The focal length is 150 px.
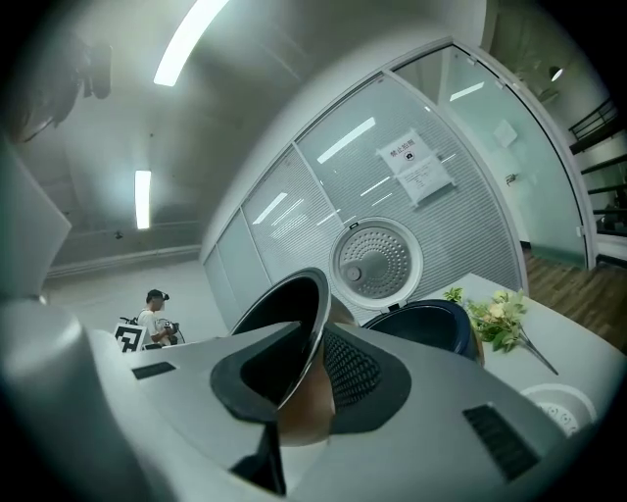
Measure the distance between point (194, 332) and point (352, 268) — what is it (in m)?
3.688

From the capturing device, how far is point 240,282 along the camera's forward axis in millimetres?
2139

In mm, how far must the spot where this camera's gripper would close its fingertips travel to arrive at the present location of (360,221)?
373

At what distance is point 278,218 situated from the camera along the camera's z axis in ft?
5.025

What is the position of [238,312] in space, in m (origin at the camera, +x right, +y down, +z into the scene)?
(-1.290, 1.092, 2.340)

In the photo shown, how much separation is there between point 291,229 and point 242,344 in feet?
4.666

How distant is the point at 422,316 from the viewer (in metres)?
0.299

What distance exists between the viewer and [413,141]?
2.537 feet

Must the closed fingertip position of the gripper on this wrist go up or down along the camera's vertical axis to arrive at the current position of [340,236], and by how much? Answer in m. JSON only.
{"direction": "up", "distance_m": 0.094}

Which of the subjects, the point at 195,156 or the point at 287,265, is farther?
the point at 195,156

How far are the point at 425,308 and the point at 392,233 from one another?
216 mm

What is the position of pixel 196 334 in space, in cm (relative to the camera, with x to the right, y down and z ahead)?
(-244.9, 179.7, 241.3)

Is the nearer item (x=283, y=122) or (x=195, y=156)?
(x=283, y=122)

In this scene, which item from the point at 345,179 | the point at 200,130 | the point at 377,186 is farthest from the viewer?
the point at 200,130

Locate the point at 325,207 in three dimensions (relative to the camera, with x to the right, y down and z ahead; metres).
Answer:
(0.116, -0.362, 1.222)

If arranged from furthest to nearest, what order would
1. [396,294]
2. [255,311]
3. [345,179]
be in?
[345,179] → [396,294] → [255,311]

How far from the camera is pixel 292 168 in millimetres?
1354

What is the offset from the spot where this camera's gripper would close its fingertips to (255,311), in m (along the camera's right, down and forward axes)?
(-0.078, 0.038, 0.098)

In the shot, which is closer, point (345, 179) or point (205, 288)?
point (345, 179)

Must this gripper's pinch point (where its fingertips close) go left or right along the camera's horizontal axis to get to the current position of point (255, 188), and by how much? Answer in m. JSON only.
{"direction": "left", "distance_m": 0.695}

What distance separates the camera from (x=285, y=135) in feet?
4.411

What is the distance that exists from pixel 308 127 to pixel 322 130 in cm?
17.4

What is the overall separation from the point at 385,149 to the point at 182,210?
11.234ft

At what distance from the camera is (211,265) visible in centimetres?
275.4

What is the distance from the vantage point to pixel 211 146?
173.9 cm

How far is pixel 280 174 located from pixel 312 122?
60.4cm

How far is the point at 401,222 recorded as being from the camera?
0.932m
